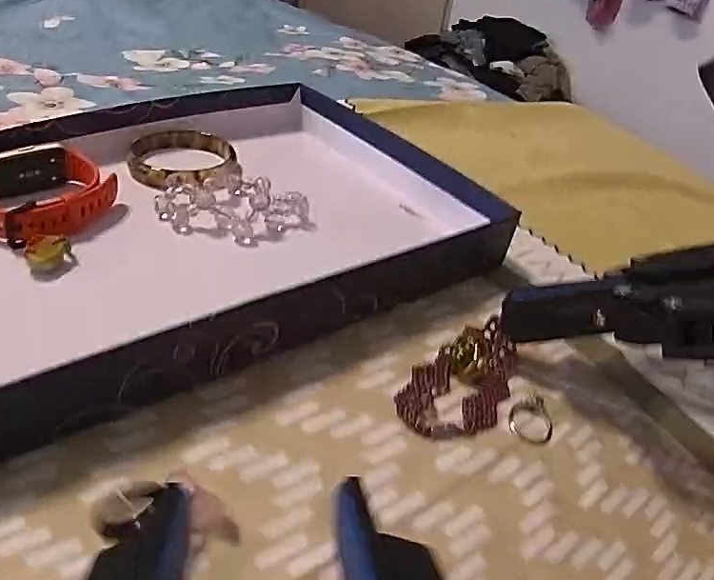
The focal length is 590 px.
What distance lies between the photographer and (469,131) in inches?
17.98

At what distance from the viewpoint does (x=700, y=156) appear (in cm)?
144.8

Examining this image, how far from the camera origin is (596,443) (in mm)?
211

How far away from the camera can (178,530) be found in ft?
0.325

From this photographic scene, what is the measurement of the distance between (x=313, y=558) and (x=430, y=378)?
0.089 metres

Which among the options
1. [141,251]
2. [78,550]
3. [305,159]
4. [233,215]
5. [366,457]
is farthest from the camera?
[305,159]

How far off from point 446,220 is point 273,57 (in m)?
0.677

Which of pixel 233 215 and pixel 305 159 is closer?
pixel 233 215

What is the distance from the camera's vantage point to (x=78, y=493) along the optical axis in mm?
148

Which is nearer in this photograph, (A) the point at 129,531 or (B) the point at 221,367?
(A) the point at 129,531

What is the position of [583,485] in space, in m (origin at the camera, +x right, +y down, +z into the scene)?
(0.084, 0.067, 0.193)

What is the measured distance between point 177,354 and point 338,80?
70.7 centimetres

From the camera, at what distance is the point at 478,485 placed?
0.604 ft

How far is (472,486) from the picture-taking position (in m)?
0.183

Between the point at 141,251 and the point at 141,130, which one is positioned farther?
the point at 141,130

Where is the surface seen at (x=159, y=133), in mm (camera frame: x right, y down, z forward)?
(-113, -94, 324)

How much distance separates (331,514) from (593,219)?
0.297 metres

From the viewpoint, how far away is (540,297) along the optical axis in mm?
215

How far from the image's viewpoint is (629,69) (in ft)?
5.059

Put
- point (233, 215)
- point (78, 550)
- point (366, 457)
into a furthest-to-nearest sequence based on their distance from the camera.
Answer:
point (233, 215), point (366, 457), point (78, 550)

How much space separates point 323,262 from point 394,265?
0.047 m

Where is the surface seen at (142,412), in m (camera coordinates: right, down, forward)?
(-0.069, 0.039, 0.178)
